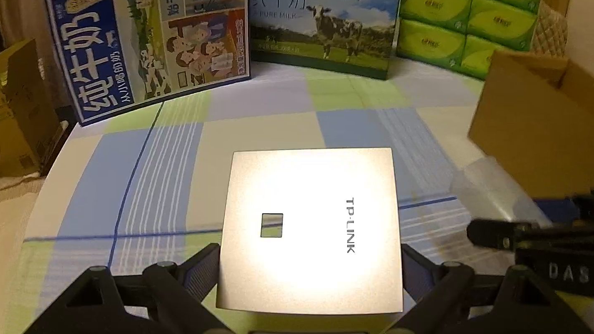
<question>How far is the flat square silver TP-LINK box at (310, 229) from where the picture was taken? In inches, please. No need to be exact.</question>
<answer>I'd say 6in.</answer>
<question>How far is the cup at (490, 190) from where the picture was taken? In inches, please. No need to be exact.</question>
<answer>I'd say 7in.</answer>
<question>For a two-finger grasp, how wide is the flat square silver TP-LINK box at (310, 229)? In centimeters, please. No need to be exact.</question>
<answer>About 8cm across.</answer>
